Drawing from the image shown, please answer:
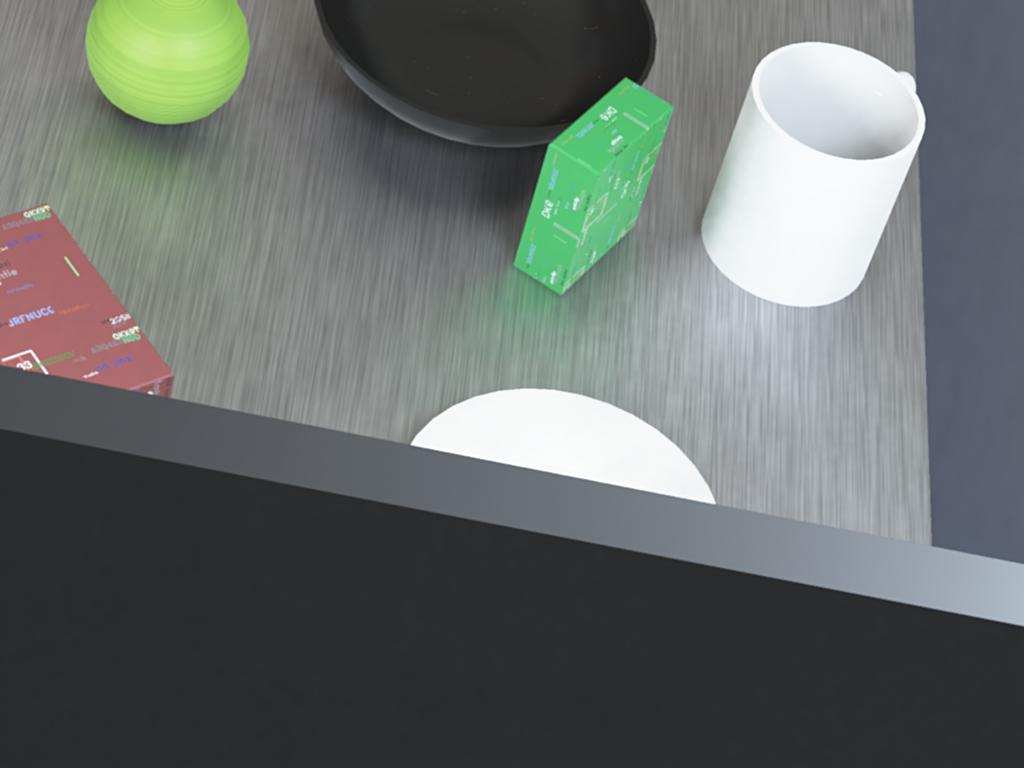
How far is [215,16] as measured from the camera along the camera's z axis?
4.702ft

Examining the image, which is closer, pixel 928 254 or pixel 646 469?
pixel 646 469

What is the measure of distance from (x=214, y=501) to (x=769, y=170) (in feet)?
2.487

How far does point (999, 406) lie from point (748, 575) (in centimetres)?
159.7

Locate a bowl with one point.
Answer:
[490,61]

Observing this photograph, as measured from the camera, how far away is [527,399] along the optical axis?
4.507 ft

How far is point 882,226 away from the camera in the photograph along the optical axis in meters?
1.468

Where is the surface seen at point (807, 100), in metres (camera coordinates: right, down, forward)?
(0.149, -0.143, 1.492)

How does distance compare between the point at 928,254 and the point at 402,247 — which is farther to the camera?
the point at 928,254

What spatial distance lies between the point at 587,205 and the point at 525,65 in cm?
17.4

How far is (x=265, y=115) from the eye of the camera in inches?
58.85

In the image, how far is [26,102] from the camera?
4.807ft

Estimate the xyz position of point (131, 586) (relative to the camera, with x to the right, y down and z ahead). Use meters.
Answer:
(-0.095, 0.050, 0.735)

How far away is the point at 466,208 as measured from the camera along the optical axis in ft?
4.853

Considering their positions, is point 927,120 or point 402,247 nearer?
point 402,247

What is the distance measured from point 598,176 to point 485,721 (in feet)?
2.154

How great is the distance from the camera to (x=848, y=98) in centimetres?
148.7

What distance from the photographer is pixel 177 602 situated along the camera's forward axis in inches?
29.07
